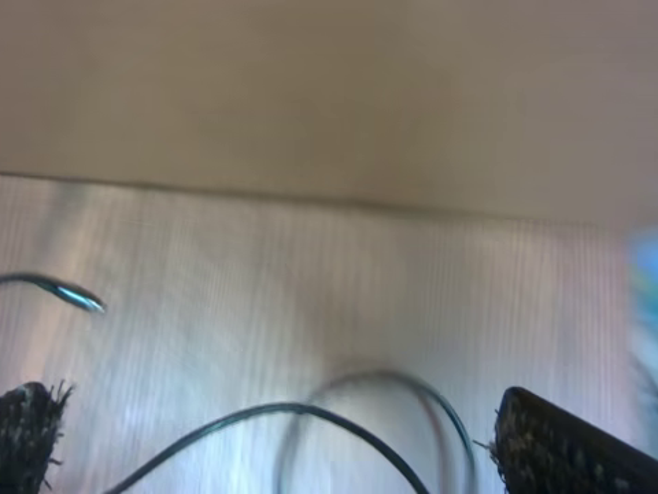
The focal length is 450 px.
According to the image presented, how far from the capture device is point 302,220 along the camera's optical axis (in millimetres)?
313

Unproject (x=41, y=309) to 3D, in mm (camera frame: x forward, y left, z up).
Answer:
(287, 198, -43)

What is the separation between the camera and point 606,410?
0.308m

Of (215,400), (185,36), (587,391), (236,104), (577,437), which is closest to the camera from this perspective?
(577,437)

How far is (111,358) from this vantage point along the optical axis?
28.6cm

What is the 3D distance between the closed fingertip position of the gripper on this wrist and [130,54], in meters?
0.141

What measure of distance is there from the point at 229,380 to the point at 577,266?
250mm

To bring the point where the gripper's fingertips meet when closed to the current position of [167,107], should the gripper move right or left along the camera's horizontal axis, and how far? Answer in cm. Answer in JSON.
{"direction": "left", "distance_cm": 6.4}

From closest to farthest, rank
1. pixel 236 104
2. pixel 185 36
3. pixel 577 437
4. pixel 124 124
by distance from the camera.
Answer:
pixel 577 437 < pixel 185 36 < pixel 236 104 < pixel 124 124

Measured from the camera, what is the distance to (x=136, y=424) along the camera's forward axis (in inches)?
11.03

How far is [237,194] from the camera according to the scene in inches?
12.29

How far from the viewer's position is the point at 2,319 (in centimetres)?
28.4

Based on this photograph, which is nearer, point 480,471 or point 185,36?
point 185,36

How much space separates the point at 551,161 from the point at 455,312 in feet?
0.402

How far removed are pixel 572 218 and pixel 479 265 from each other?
0.219 feet

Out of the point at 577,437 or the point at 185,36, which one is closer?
the point at 577,437

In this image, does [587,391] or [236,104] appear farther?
[587,391]

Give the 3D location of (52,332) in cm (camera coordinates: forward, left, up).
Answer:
(28.5, 18.9, -5.9)

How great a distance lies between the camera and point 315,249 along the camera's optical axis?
1.020ft

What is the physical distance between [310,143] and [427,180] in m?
0.078

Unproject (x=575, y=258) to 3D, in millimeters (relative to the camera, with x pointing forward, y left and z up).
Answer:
(325, -169, -8)

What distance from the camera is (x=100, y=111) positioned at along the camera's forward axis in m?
0.203

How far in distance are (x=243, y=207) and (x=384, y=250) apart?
10.3 centimetres

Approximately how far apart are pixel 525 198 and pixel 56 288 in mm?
312

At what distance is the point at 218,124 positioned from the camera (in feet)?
0.693

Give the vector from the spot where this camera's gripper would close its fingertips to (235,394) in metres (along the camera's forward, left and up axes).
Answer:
(0.195, 0.052, -0.063)

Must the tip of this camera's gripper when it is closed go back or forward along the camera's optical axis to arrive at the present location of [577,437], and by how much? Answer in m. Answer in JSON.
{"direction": "back", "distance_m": 0.019}
